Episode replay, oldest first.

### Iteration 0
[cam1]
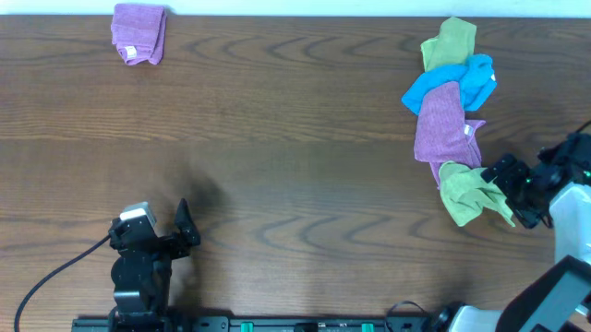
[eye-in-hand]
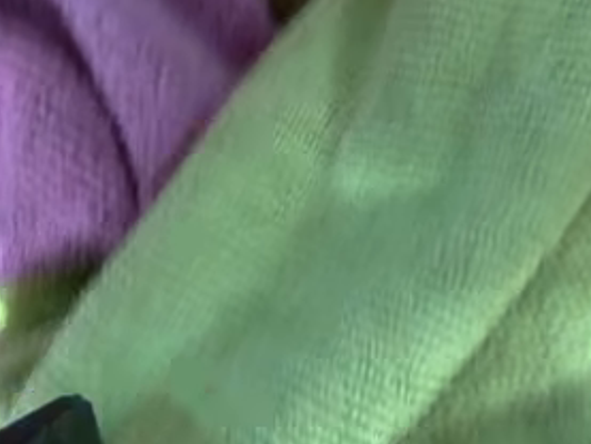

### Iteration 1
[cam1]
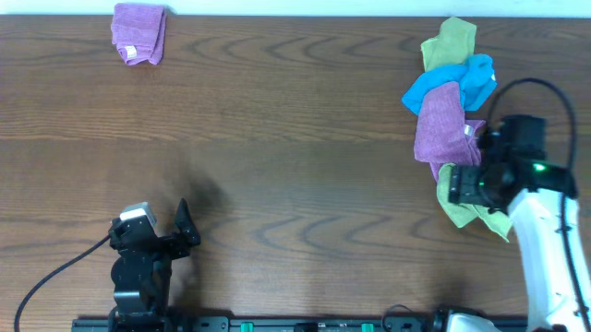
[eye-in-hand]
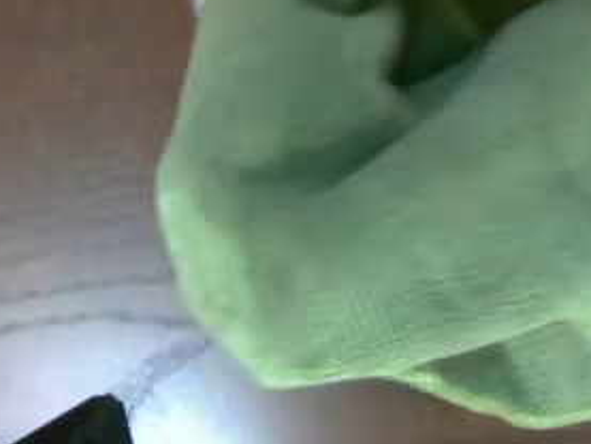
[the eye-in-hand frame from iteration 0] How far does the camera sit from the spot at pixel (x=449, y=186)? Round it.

4 inches

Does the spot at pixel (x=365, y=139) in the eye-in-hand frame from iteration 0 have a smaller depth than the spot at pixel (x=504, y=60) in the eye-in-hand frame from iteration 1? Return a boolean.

True

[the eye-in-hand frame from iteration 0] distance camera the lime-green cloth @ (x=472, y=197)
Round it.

4 inches

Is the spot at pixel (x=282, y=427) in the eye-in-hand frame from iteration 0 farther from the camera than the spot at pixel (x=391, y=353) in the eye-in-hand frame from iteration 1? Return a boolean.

False

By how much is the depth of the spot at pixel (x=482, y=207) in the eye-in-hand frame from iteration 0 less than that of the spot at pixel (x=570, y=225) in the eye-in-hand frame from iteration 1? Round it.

1 inch

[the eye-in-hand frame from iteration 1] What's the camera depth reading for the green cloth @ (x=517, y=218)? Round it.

5 inches

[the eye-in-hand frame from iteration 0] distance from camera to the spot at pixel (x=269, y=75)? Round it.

5 inches

